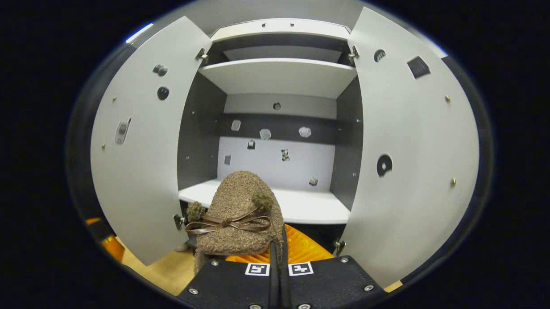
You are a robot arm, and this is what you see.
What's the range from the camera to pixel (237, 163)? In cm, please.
61.3 cm.
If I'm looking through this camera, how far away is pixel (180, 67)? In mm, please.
272 mm.
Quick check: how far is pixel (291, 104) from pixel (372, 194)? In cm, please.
49.2 cm.
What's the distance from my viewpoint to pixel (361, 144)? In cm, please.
31.5 cm.
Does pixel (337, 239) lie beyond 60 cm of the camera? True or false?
False.
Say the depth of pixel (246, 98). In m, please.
0.585 m.
